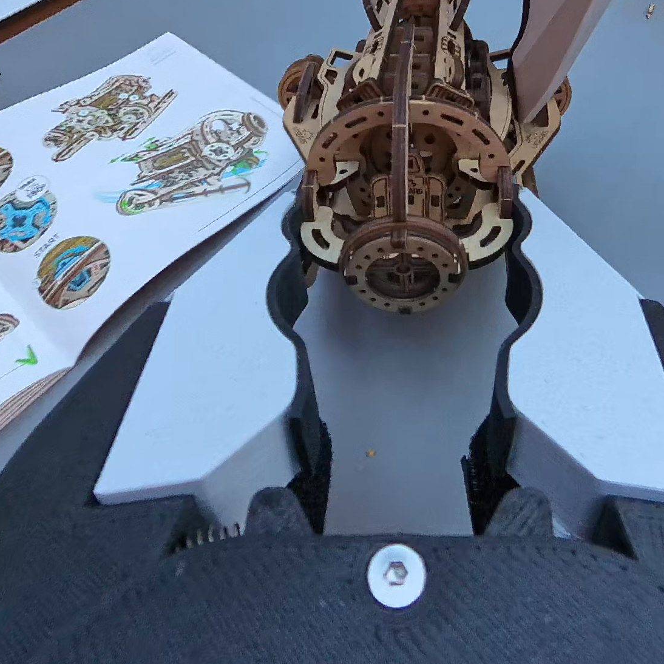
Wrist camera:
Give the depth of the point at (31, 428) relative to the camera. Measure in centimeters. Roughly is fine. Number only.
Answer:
22
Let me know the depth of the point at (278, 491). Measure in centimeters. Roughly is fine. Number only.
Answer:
7
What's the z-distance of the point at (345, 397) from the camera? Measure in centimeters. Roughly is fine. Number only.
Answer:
20
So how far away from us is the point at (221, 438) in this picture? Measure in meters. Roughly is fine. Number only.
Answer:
0.08
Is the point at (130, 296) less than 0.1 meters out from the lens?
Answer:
no
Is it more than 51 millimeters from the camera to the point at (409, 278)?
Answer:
yes
